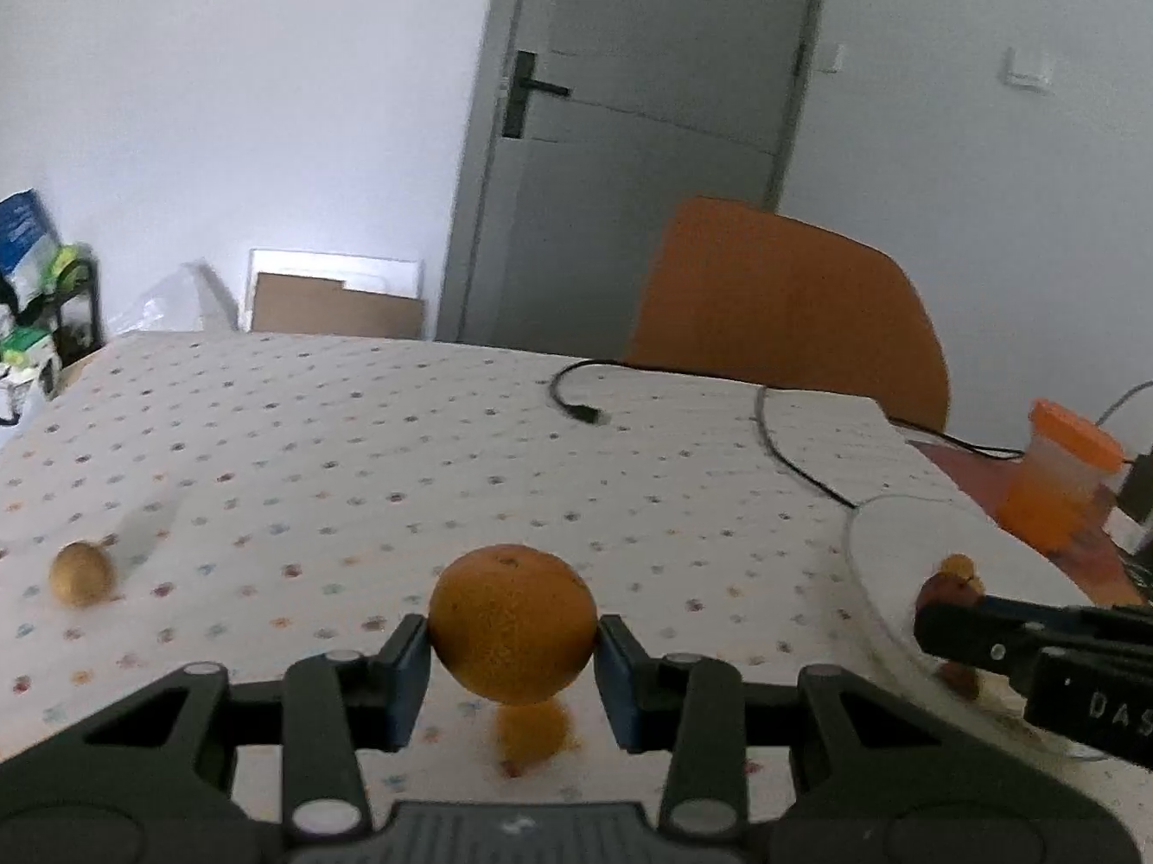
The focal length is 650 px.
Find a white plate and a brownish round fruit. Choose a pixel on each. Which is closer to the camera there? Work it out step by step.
White plate: pixel (900, 541), depth ≈ 32.0 cm
Brownish round fruit: pixel (511, 615), depth ≈ 13.8 cm
Depths: 13.8 < 32.0
Closer: brownish round fruit
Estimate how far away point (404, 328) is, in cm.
161.5
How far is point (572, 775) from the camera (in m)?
0.198
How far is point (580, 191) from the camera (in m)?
1.547
